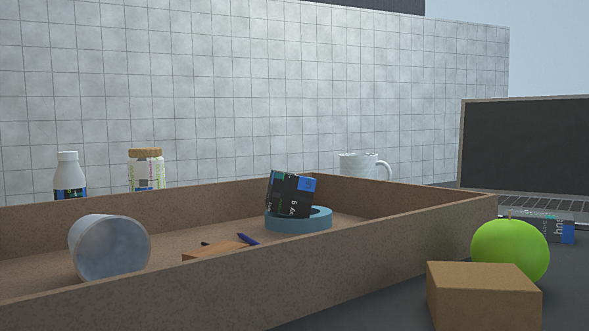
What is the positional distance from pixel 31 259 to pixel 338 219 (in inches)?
18.99

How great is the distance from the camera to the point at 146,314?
33.1cm

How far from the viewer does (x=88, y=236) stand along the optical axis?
55.6 cm

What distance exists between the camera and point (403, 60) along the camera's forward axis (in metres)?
1.555

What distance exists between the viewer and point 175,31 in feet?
3.844

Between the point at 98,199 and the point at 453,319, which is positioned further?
the point at 98,199

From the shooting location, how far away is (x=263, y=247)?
391 mm

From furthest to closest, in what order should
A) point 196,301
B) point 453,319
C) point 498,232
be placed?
point 498,232 → point 453,319 → point 196,301

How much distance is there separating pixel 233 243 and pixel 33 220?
0.938ft

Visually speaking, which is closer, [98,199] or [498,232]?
[498,232]

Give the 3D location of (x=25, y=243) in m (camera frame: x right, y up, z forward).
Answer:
(-0.370, -0.108, 0.625)

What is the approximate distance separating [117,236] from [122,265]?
2.00 inches

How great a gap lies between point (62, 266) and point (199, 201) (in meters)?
0.252

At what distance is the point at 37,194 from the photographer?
104.7cm

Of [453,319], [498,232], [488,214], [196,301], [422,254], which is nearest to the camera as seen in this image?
[196,301]

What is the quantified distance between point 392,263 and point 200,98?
85.3cm

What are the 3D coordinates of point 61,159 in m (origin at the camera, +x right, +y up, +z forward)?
(-0.358, 0.009, 0.699)

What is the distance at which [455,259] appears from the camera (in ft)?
1.886

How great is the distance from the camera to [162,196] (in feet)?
2.429

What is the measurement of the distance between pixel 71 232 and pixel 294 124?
0.901 meters

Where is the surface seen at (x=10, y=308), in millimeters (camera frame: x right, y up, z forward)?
(-174, -88, 279)

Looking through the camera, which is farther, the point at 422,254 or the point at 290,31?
the point at 290,31

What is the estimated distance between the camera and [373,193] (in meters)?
0.802
